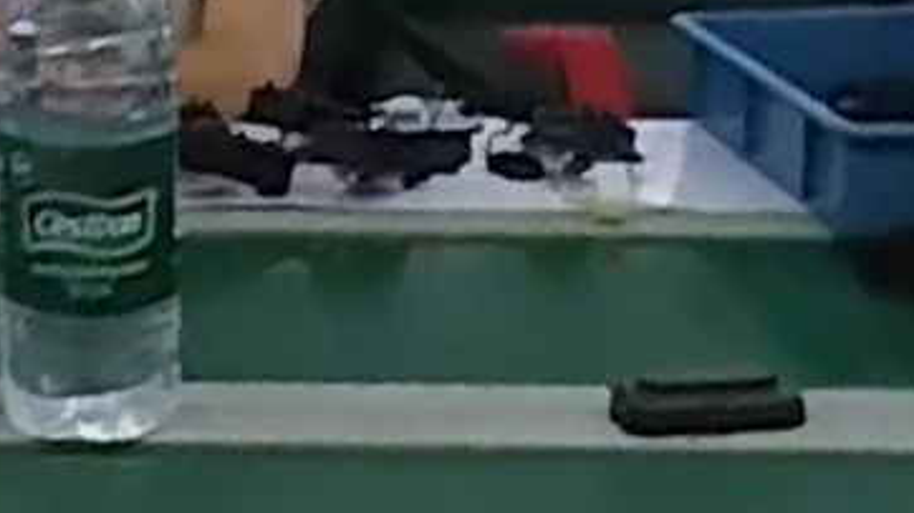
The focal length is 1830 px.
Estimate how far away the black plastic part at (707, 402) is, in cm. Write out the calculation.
Edge pixels: (608, 409), (805, 402)
Physical size ≈ 11.3 cm
Apparent size = √((805 − 608)² + (409 − 402)²) = 197 px
Depth = focal length × physical size ÷ apparent size = 1830 × 11.3 ÷ 197 = 105.0 cm
